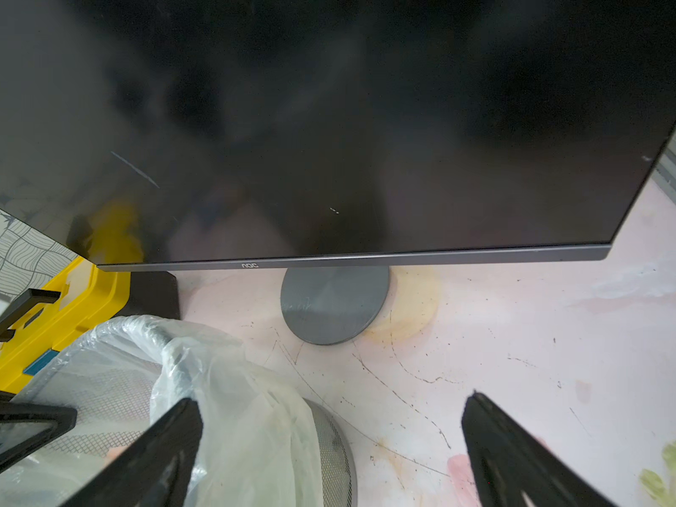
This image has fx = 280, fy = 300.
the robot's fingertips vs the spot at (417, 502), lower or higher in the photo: higher
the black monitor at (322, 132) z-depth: 0.16 meters
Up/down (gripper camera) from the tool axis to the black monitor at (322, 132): up
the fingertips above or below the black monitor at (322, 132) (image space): below
